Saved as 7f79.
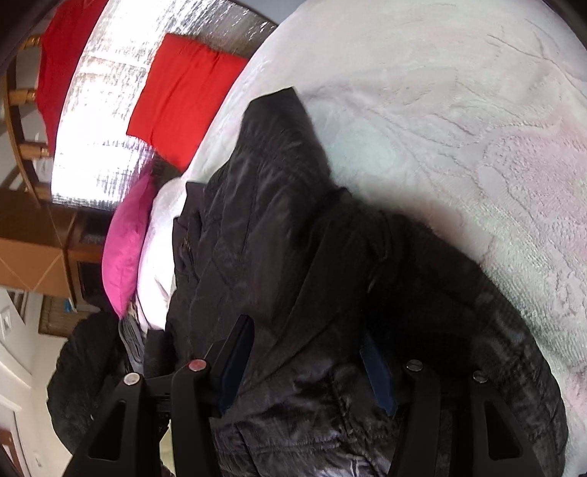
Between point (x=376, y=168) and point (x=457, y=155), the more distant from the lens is point (x=376, y=168).
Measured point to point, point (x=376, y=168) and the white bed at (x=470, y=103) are 8.0 centimeters apart.
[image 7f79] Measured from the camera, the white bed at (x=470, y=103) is 9.3 centimeters away.
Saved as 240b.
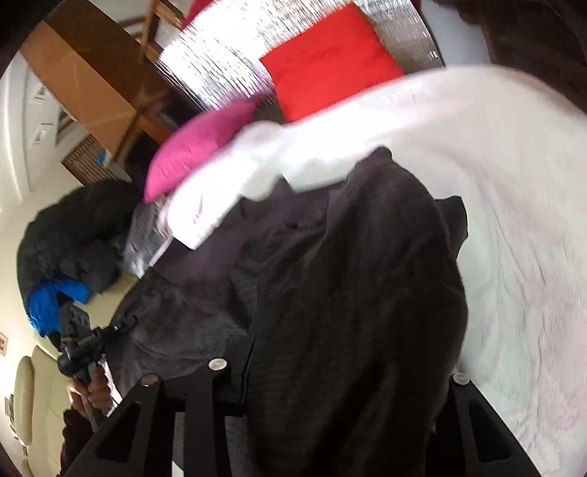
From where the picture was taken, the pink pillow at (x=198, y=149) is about 55.2 centimeters away.
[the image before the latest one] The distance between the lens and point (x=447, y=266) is 8.8 centimeters.
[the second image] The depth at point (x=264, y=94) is 81.2 centimeters.
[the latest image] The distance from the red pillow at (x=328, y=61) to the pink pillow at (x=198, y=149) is 45.2 centimeters.
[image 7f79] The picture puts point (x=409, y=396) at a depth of 5.5 centimeters.
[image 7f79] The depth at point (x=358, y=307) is 10.0 centimeters.
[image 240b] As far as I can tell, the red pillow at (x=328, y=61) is 54.6 centimeters from the camera.
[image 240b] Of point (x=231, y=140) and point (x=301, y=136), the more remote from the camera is point (x=231, y=140).
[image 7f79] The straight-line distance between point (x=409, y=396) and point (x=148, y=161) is 101.6 centimeters.
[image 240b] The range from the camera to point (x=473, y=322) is 11.5 centimeters.
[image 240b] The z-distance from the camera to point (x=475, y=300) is 12.2 centimeters.
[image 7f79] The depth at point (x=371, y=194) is 14.5 centimeters.
